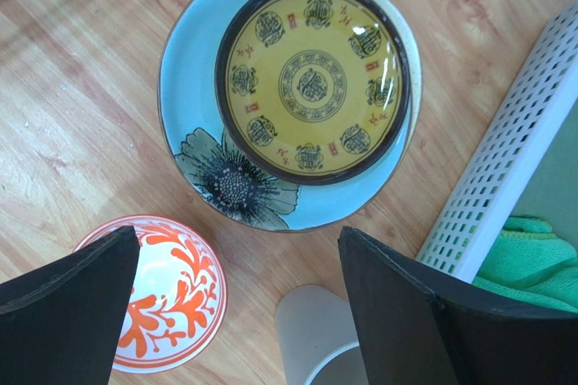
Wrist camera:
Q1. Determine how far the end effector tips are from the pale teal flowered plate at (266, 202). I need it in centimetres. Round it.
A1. About 14 cm

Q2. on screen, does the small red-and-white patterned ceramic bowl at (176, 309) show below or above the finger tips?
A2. Below

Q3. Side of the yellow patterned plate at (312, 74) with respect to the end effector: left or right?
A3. Right

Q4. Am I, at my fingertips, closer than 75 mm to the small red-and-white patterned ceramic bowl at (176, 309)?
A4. No

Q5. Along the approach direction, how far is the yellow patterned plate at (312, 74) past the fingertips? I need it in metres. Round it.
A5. About 0.17 m

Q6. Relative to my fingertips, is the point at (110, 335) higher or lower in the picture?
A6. Lower

